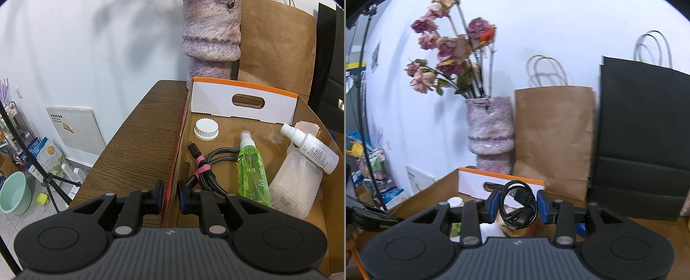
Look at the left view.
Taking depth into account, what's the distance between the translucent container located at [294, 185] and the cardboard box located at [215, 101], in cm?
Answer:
about 20.0 cm
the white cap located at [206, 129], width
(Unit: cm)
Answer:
about 3.9 cm
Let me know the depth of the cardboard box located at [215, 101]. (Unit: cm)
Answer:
about 28.0 cm
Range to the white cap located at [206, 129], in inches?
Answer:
about 9.6 in
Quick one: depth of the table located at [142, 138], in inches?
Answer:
about 10.4 in
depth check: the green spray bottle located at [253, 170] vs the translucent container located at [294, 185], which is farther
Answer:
the green spray bottle
